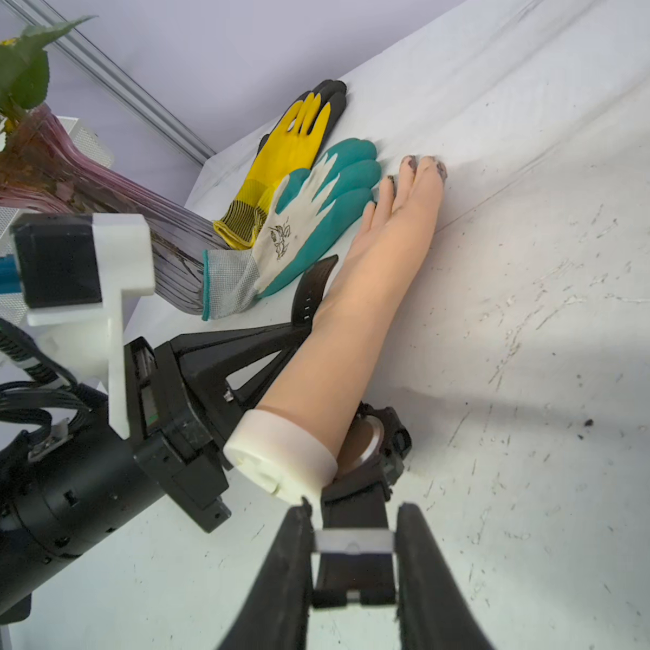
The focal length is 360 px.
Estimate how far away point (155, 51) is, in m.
0.575
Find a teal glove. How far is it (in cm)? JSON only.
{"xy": [322, 195], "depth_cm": 33.1}
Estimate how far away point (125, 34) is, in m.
0.566
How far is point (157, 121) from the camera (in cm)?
68.1
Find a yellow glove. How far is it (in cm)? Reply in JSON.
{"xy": [290, 150], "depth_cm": 43.8}
